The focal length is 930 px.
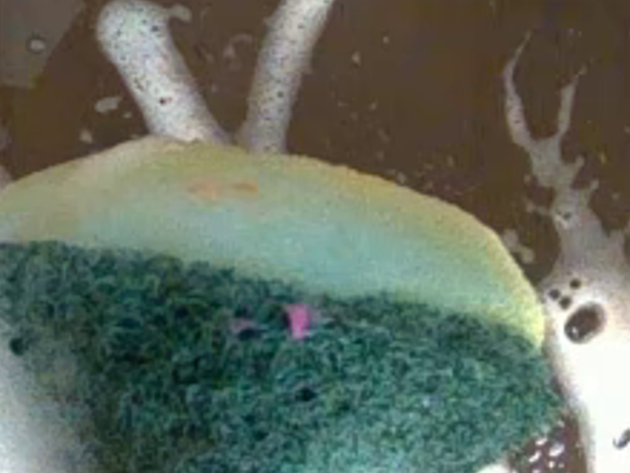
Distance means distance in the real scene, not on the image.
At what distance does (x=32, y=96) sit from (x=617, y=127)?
141 millimetres

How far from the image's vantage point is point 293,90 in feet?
0.71

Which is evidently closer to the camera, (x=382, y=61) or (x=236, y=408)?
(x=236, y=408)

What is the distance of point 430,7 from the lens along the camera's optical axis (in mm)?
220

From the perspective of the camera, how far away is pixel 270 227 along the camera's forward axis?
7.9 cm

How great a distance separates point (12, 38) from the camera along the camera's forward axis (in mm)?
197

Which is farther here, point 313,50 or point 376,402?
point 313,50

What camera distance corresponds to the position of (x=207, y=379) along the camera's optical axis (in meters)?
0.07

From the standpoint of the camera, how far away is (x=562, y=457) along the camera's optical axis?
0.835ft

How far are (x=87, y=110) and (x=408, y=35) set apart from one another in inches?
2.98

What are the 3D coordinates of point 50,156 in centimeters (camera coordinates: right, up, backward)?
(-5.9, 1.8, -20.4)

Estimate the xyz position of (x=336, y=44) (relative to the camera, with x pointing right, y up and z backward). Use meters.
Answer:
(0.004, 0.044, -0.216)

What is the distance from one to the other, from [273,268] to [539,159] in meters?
0.17

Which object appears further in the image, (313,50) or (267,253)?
(313,50)

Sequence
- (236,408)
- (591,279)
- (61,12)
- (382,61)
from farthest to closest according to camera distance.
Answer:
(591,279) → (382,61) → (61,12) → (236,408)

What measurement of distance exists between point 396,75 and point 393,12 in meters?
0.01

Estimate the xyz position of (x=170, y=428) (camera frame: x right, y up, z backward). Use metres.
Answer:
(-0.012, -0.016, -0.074)

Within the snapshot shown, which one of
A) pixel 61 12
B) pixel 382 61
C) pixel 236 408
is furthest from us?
pixel 382 61

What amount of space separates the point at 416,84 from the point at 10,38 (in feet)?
0.31

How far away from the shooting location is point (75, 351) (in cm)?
7.5

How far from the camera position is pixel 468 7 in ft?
0.73

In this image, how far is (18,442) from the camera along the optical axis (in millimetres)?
77

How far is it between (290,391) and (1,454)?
0.03 meters
